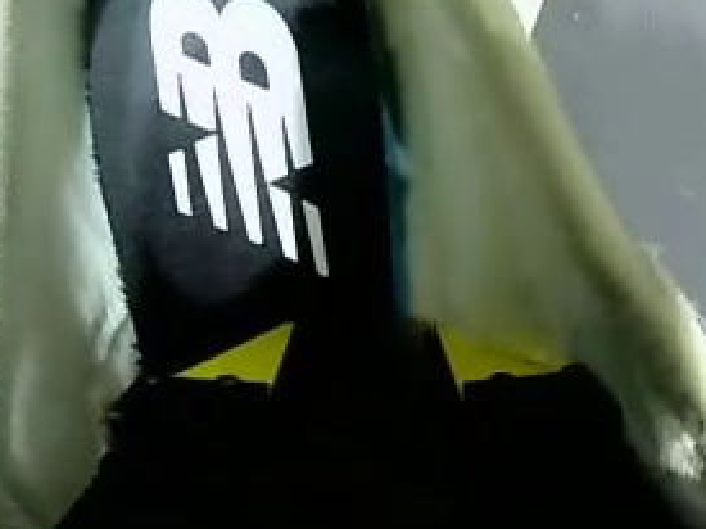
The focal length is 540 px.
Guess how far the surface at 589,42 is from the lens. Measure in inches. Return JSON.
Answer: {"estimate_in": 4.9}
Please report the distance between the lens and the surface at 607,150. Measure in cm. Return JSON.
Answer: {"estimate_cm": 12.9}
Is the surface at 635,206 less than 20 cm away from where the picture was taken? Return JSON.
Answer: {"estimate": true}
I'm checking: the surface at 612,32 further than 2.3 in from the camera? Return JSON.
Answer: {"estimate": true}
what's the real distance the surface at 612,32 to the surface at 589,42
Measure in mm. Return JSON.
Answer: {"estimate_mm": 8}
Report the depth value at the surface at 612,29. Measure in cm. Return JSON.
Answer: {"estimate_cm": 12.3}
